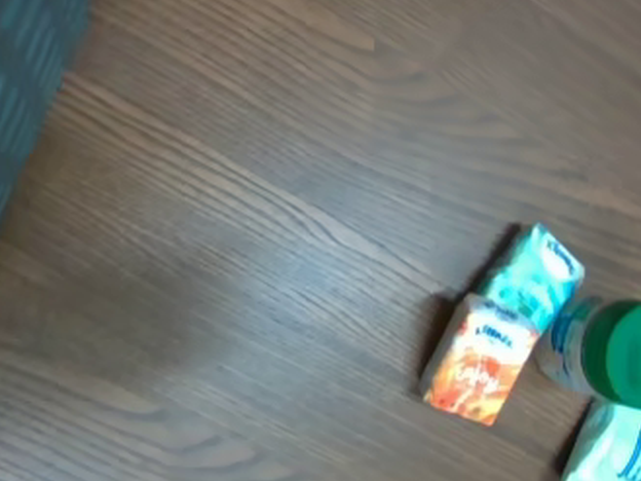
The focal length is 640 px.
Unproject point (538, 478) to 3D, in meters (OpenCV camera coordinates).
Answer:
(0.159, 0.173, 0.457)

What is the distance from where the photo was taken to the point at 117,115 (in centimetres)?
39.9

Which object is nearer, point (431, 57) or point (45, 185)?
point (45, 185)

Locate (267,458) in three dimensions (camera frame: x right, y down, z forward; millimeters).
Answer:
(-35, 144, 414)

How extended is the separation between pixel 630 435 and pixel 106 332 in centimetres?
35.3

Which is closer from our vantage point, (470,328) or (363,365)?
(470,328)

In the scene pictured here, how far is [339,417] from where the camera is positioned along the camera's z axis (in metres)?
0.425

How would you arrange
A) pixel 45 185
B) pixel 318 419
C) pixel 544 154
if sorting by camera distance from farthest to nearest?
1. pixel 544 154
2. pixel 318 419
3. pixel 45 185

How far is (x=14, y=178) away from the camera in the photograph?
0.355m

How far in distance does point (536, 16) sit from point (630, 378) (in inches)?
10.36

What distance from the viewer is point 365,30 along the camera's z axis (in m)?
0.437

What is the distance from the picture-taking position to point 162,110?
0.405 meters

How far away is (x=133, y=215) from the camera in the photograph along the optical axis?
39.9cm

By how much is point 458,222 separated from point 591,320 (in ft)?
0.356

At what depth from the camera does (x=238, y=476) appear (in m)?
0.409

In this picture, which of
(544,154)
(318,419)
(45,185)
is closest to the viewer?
(45,185)

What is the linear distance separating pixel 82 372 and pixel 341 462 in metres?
0.180

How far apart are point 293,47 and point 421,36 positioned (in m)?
0.092

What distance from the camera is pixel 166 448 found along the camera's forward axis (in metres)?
0.400

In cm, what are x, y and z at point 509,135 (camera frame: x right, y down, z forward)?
(13.6, -7.5, 45.9)

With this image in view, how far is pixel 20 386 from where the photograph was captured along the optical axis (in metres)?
0.381

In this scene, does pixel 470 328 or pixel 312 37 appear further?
pixel 312 37

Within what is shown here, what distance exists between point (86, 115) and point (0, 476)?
22.8 centimetres
